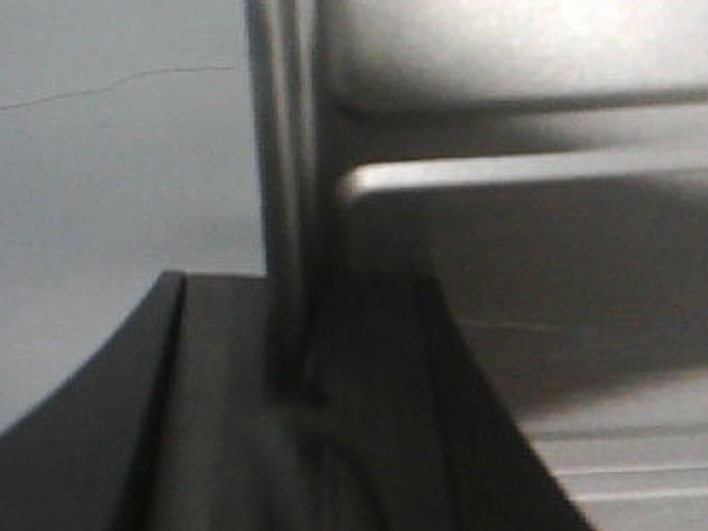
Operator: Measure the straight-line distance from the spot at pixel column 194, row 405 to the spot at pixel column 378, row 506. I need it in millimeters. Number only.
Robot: 24
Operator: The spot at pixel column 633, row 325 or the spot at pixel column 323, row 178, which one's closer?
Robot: spot at pixel column 323, row 178
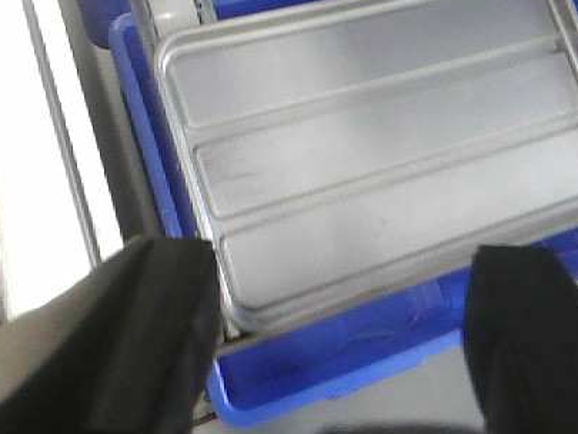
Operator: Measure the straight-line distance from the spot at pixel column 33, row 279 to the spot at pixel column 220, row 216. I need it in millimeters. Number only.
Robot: 75
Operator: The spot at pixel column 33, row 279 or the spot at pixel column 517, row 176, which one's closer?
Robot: spot at pixel column 33, row 279
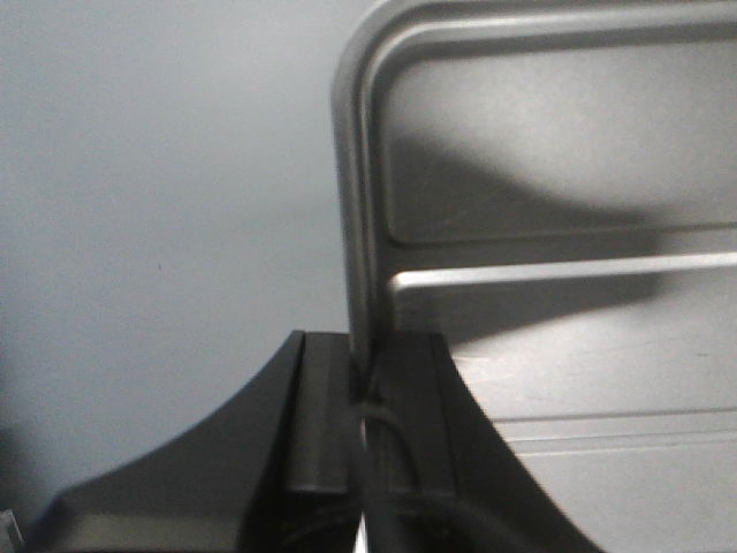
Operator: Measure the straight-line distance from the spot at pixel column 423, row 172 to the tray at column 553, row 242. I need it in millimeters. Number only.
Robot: 32
